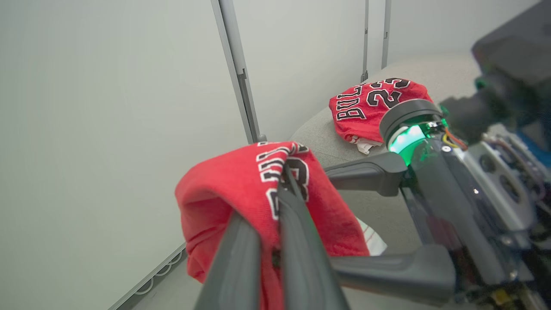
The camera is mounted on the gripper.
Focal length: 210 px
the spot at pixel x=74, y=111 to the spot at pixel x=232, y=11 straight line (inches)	19.1
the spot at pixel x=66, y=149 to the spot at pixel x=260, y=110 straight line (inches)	22.1
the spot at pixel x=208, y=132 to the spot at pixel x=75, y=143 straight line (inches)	12.3
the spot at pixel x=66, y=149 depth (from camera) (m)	0.408
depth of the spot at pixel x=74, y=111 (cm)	40.6
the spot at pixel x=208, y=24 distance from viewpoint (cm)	58.2
